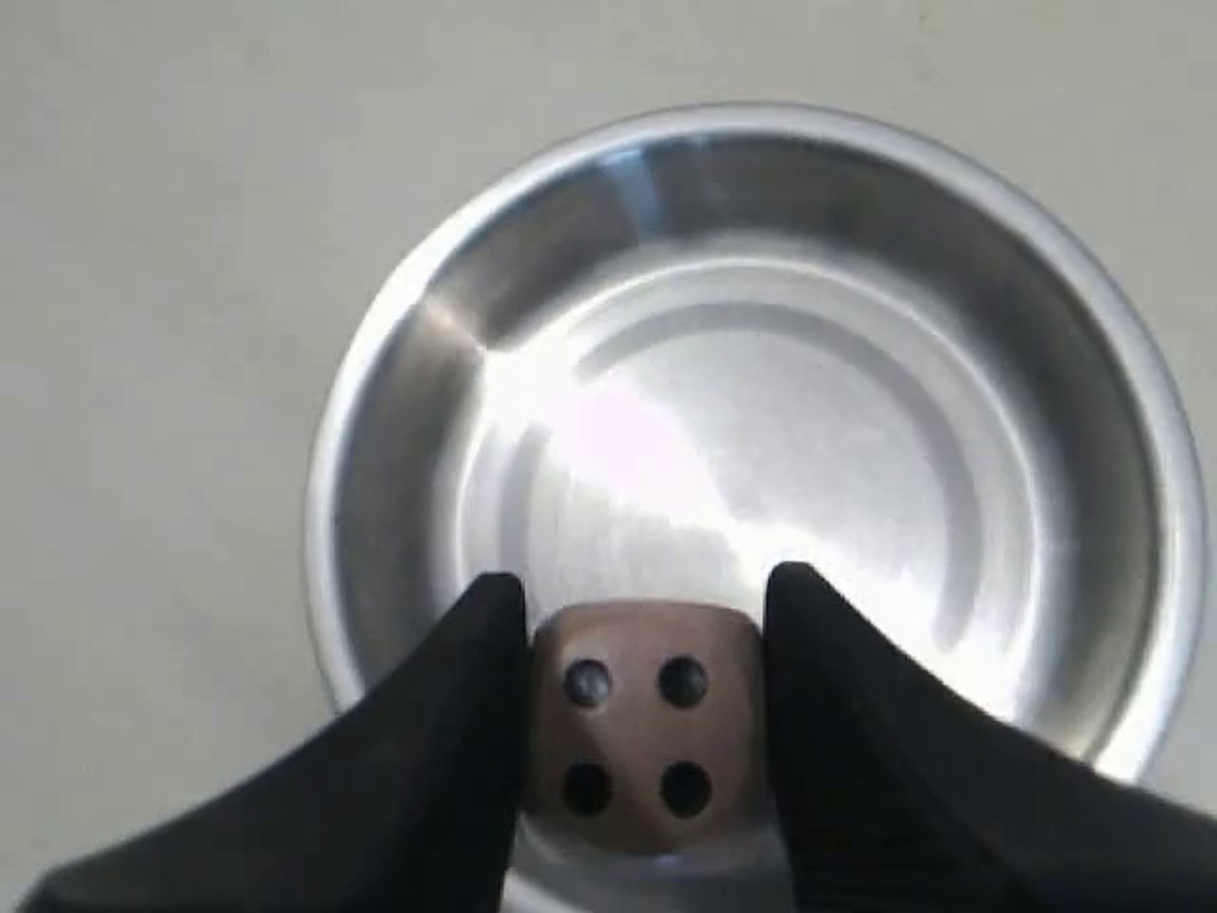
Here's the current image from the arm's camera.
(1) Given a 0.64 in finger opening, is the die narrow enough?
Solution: no
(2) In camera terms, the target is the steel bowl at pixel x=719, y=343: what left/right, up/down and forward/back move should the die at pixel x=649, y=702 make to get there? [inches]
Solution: 0.9 in to the right, 2.1 in up, 5.1 in forward
